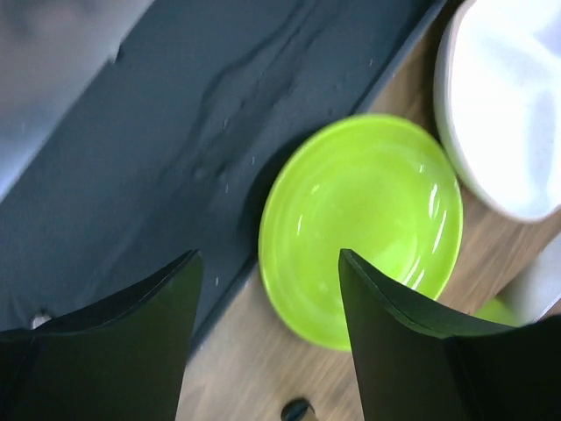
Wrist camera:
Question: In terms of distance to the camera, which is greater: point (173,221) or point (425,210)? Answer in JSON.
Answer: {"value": "point (425,210)"}

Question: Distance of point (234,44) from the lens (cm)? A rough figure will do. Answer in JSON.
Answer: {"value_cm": 18}

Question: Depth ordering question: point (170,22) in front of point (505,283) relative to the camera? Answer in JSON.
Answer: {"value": true}

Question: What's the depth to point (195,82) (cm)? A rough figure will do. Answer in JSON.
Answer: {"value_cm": 18}

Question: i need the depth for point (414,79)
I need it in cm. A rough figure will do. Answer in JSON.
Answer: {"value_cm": 23}

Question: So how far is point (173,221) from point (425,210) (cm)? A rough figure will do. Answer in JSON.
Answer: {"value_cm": 17}

